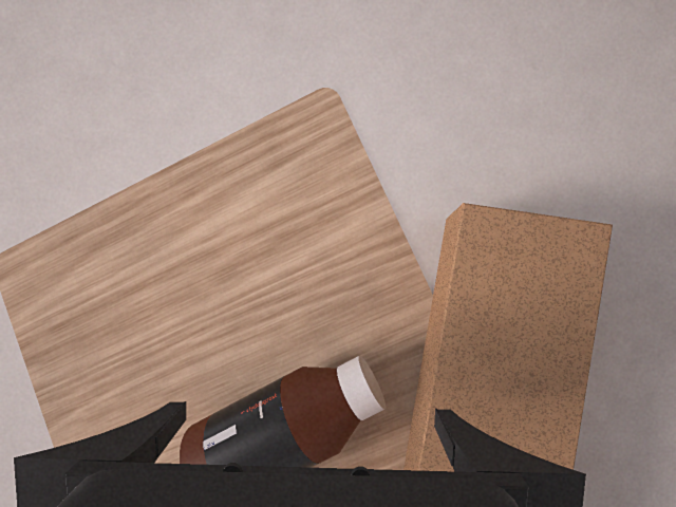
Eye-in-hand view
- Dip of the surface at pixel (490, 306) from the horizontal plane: 0°
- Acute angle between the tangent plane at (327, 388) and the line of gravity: 45°
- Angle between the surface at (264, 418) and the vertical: 59°
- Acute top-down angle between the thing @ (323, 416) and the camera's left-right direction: 29°
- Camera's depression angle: 81°
